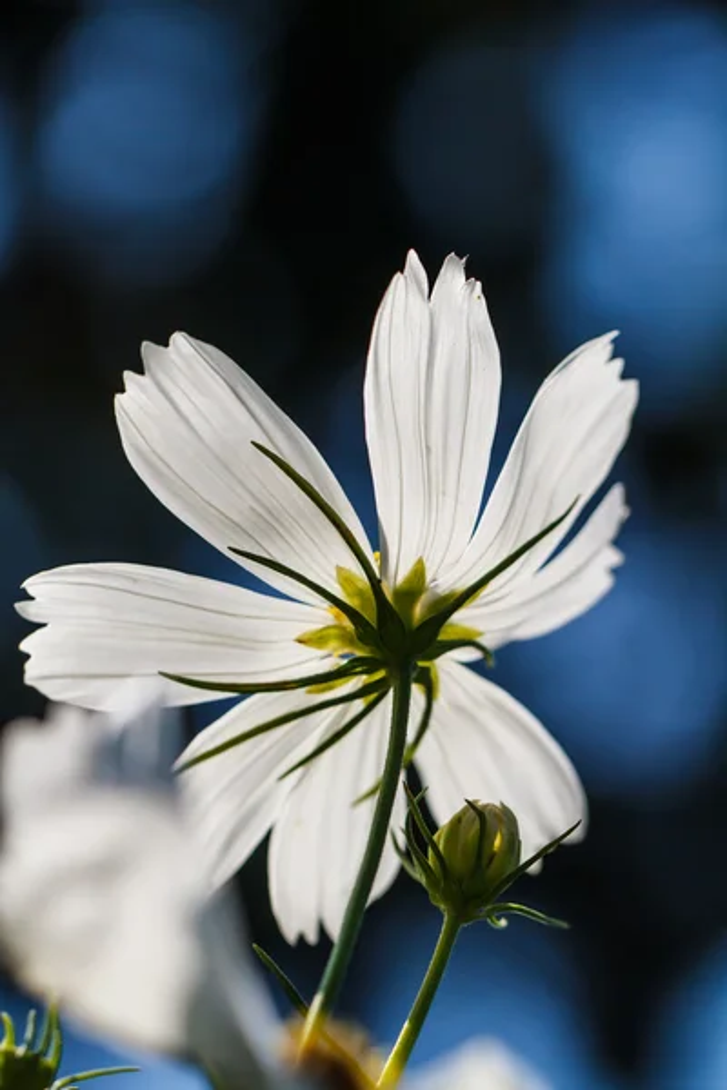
Q1. From end to end, how long is the green sepal at (280,685) in mm? Tell me briefly.
A1. It's 25 millimetres long.

Q2. I'm curious how wide the white cosmos flower at (302,625) is. Measure in mm. Tell me briefly.
A2. I'd put it at 71 millimetres.

Q3. The white petal at (431,413): how wide in mm? Tell me briefly.
A3. It measures about 15 millimetres.

Q4. At what distance from the camera does the green calyx at (364,633) appear in mm? Tell me briefly.
A4. Roughly 291 millimetres from the viewpoint.

Q5. is the green calyx at (364,633) thinner than 100 millimetres across
(Y/N)
A5. Y

Q6. length the white petal at (431,413) please
Measure in mm. Tell me briefly.
A6. I make the white petal at (431,413) about 36 millimetres.

